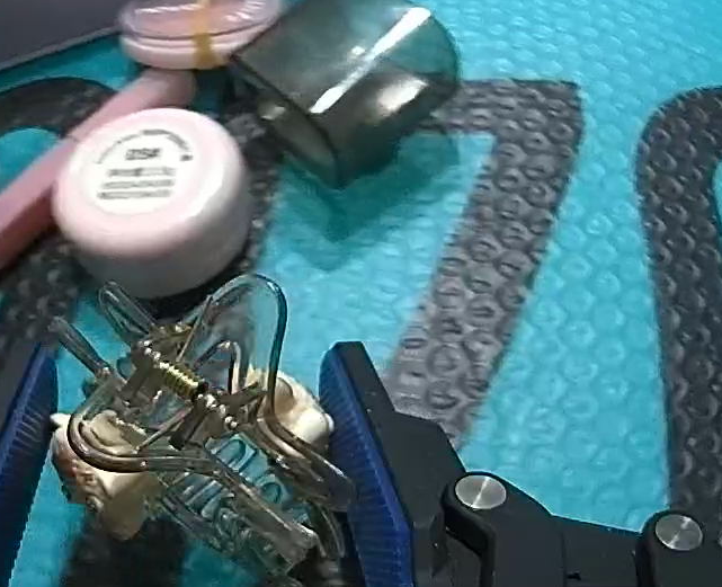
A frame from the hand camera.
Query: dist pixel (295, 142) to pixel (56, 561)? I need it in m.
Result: It's about 0.114 m.
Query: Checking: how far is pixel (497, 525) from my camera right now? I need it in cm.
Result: Somewhere near 8.1 cm.
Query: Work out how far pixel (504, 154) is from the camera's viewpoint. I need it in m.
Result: The camera is 0.185 m from pixel (504, 154).
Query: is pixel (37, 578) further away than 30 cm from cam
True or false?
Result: false
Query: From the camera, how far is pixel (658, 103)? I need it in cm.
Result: The camera is 19.3 cm from pixel (658, 103).
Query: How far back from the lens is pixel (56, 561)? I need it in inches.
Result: About 5.1 in from the camera.
